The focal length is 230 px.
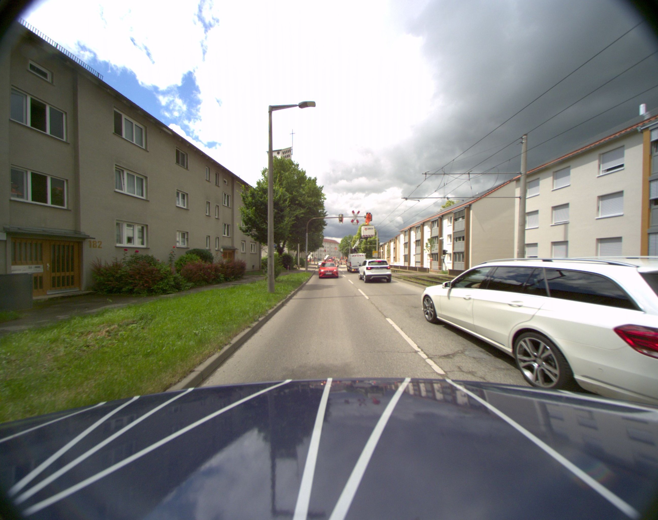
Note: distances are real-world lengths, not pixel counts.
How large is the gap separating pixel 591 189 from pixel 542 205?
11.6 ft

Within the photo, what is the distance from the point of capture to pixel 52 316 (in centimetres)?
660

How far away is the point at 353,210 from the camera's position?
75.9 feet

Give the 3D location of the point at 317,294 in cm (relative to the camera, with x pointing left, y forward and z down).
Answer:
(65, 1144, 156)

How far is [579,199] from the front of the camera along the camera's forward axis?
1557cm

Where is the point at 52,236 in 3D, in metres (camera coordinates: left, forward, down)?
(10.09, 8.38, -0.94)

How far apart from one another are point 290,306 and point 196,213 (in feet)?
40.0

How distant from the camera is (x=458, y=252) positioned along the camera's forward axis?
98.2ft

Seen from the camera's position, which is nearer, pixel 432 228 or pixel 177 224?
pixel 177 224

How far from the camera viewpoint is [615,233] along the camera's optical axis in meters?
13.6

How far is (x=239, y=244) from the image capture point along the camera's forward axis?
875 inches

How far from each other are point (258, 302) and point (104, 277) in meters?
7.35

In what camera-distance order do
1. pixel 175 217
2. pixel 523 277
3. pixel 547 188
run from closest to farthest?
1. pixel 523 277
2. pixel 175 217
3. pixel 547 188

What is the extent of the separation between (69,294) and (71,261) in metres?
1.31

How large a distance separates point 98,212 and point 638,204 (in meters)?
27.0

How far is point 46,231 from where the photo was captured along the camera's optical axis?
28.0 ft

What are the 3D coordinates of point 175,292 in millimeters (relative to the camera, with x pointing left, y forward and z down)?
(7323, 10899, 1387)

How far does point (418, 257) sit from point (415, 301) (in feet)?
121

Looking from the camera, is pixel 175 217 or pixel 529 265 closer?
pixel 175 217

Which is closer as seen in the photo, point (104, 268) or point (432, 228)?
point (104, 268)

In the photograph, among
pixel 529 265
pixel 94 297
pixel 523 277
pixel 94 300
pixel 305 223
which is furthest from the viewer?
pixel 305 223

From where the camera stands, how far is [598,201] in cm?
1449

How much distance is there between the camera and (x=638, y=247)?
1256 centimetres
